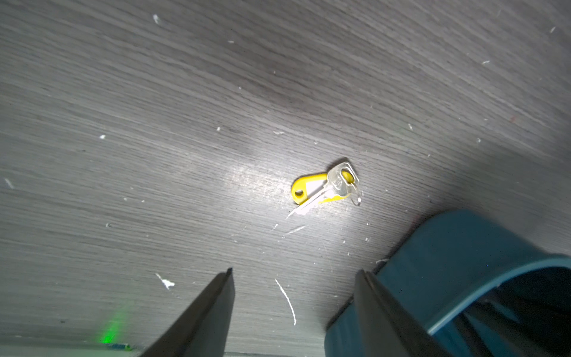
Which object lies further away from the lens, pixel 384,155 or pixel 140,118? Pixel 384,155
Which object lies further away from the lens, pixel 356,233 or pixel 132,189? Pixel 356,233
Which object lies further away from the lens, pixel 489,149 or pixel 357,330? Pixel 357,330
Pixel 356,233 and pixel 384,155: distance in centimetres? 7.0 cm
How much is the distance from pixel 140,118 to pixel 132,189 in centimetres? 4.9 cm
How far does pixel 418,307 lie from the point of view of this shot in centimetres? 14.5 cm
